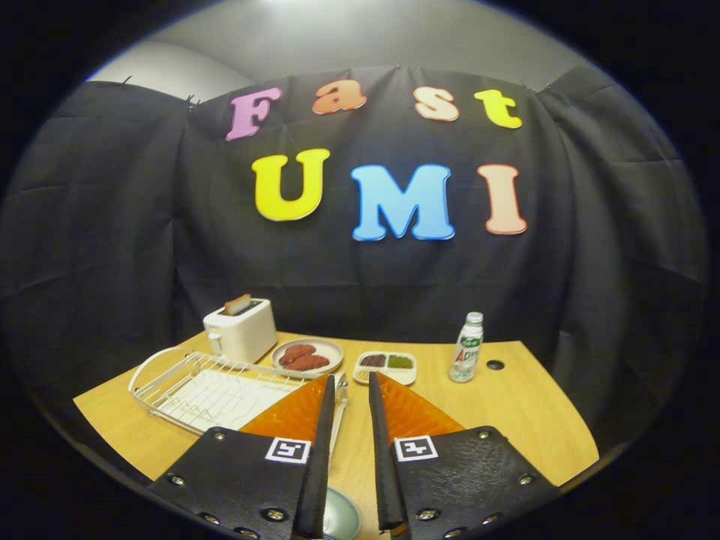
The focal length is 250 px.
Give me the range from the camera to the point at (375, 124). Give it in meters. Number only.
0.749
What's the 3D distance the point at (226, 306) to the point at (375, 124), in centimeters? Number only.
84.5
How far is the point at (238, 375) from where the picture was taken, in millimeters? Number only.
508
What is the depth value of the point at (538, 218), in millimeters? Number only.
711
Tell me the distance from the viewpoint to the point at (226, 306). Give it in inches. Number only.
22.9
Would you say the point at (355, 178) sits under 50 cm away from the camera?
No.
